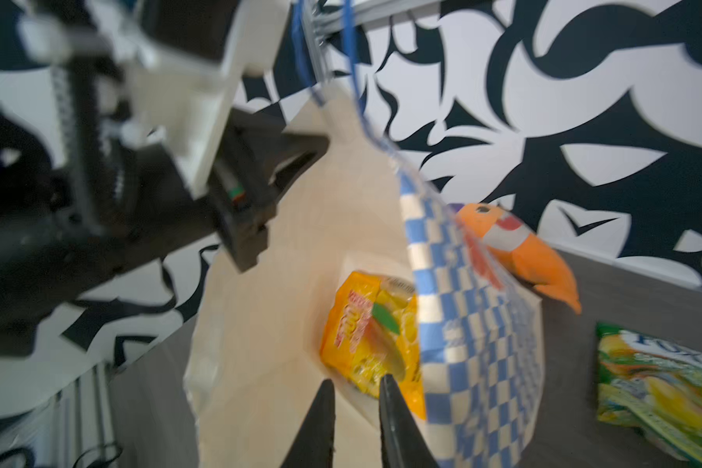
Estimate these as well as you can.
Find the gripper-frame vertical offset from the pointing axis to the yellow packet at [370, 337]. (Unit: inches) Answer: Down 7.3 inches.
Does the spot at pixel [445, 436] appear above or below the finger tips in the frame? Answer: Below.
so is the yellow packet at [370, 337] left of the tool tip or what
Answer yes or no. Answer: No.
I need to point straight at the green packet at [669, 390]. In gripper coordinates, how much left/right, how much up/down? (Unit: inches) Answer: Right 12.6 inches, down 6.6 inches.
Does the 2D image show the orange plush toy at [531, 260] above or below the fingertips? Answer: Above.
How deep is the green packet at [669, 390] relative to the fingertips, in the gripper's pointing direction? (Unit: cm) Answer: Roughly 11.7 centimetres.
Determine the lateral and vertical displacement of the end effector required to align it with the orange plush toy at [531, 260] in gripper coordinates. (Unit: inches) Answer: Right 10.4 inches, down 5.0 inches.
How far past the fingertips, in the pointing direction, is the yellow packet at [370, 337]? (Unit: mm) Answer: Roughly 199 millimetres.
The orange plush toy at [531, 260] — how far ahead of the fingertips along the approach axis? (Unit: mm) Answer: Roughly 289 millimetres.
